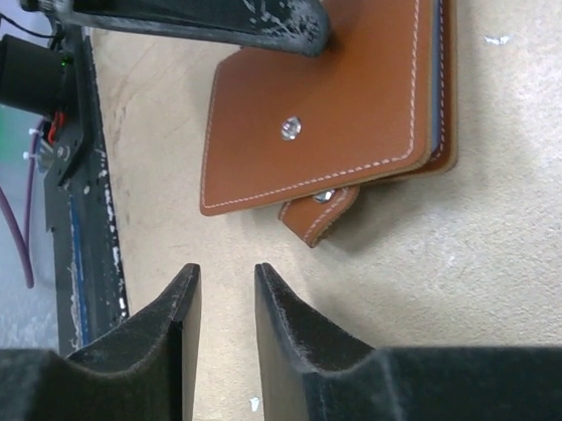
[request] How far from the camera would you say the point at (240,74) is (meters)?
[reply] Approx. 0.185 meters
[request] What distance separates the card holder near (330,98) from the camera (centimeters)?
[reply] Approx. 14.3 centimeters
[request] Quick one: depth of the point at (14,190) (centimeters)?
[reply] Approx. 52.0 centimeters
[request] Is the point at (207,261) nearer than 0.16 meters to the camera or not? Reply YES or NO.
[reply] NO
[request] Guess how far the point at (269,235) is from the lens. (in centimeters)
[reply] Approx. 18.5 centimeters
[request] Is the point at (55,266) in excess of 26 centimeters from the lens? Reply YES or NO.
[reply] YES
